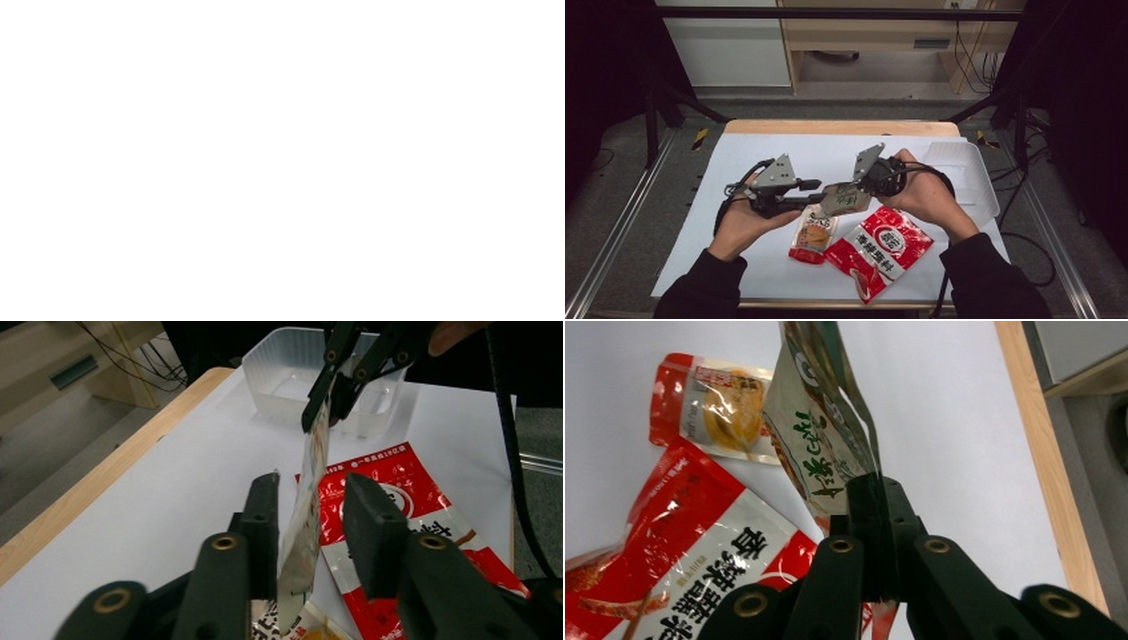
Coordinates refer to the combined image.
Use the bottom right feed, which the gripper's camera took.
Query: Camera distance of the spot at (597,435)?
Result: 0.226 meters
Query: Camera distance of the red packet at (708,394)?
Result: 0.238 meters
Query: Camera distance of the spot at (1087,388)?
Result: 1.333 meters
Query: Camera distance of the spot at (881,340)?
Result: 0.337 meters
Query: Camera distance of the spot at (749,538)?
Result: 0.239 meters
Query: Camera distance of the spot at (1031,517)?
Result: 0.357 meters
